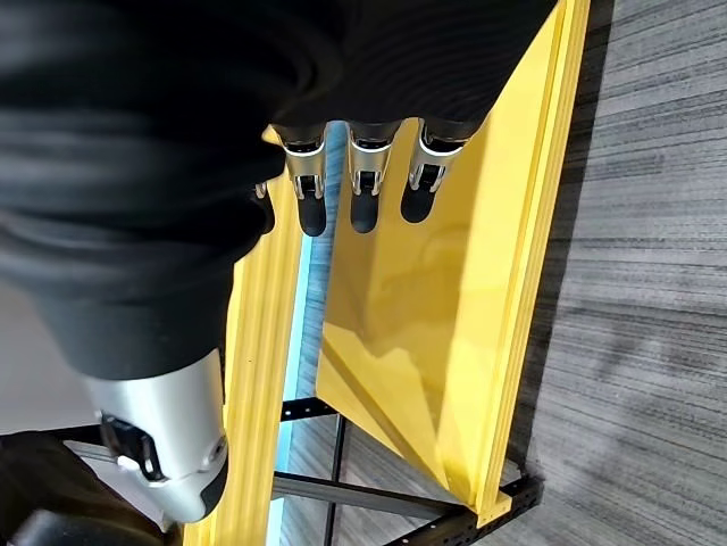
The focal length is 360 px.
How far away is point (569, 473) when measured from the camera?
512mm

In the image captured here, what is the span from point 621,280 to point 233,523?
51.5cm

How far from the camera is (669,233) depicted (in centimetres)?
42.6

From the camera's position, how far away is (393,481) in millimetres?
827

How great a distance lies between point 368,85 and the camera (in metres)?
0.073

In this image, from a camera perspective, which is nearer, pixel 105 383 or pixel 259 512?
pixel 105 383

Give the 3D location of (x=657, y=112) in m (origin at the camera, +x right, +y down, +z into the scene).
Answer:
(0.379, -0.217, 0.434)

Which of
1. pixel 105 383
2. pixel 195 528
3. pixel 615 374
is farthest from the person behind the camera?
pixel 615 374

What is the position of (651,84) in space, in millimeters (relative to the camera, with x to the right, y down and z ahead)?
(377, -254, 438)

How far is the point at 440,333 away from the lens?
50.6cm

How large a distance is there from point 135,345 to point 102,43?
0.041 meters

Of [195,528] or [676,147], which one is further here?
[676,147]

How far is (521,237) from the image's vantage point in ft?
1.333

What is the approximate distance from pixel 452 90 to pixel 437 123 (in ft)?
0.105

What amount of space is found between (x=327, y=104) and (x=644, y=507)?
0.603 metres

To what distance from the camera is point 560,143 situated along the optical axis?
395 mm

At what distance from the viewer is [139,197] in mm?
47

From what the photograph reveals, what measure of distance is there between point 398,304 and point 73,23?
56.1 centimetres

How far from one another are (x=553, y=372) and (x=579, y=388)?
39mm

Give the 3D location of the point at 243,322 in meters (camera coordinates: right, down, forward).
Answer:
(-0.060, 0.019, 0.210)

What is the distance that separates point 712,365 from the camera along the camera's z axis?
0.393 meters

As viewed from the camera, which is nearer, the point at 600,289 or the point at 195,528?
the point at 195,528

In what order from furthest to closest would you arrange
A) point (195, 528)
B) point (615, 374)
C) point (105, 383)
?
1. point (615, 374)
2. point (195, 528)
3. point (105, 383)
